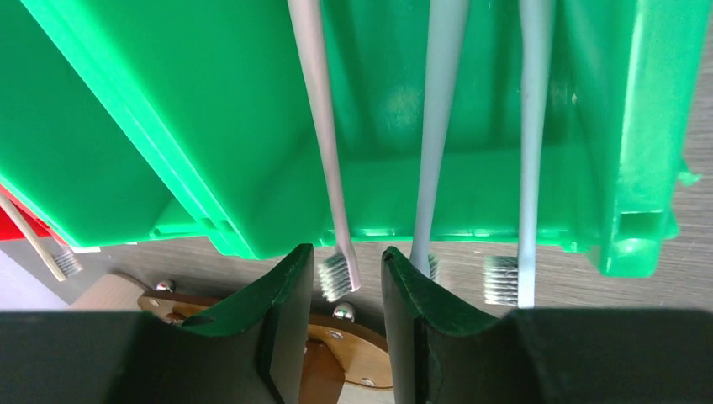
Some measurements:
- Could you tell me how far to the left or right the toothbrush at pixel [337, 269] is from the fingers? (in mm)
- 3 millimetres left.
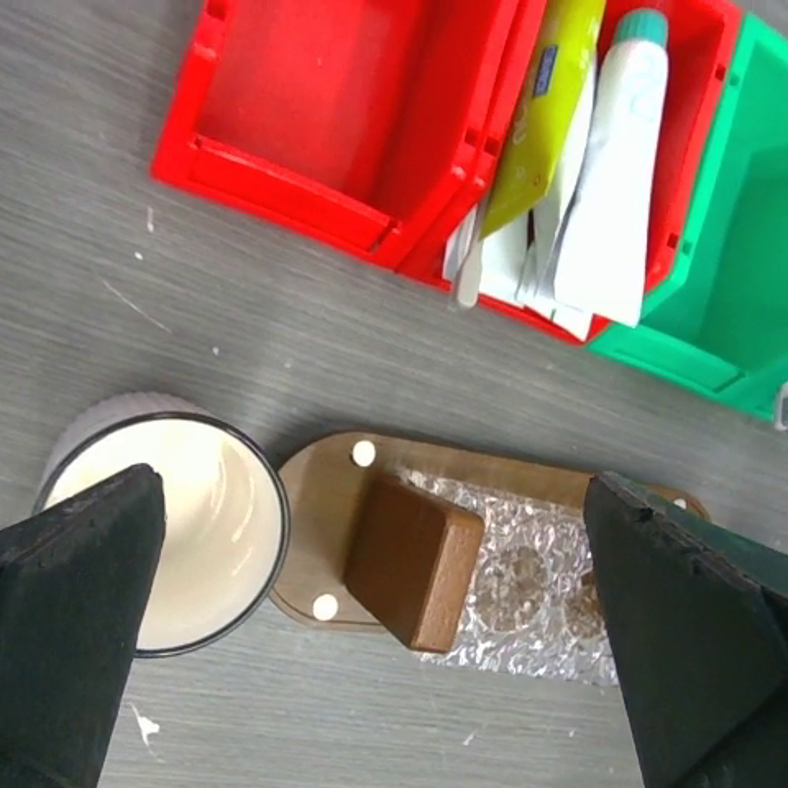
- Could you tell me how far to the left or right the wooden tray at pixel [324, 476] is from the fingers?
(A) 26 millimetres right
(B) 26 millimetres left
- B
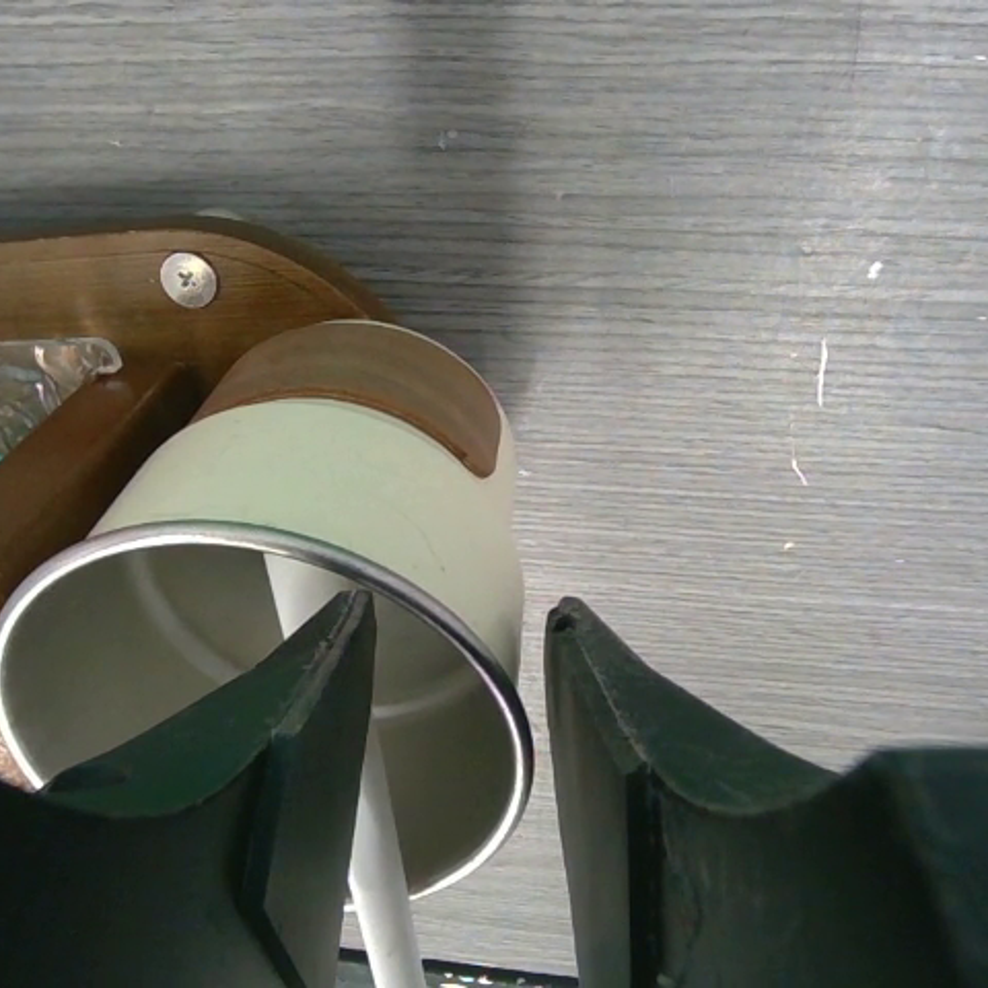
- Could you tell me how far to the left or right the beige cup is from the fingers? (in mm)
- 17 millimetres left.
